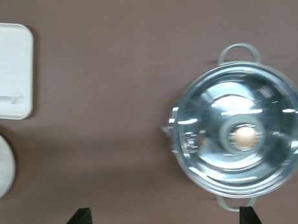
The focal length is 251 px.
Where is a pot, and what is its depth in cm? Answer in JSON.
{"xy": [243, 135], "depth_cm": 40.3}
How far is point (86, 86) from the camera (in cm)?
58.4
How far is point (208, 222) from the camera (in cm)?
60.0
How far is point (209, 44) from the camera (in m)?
0.560
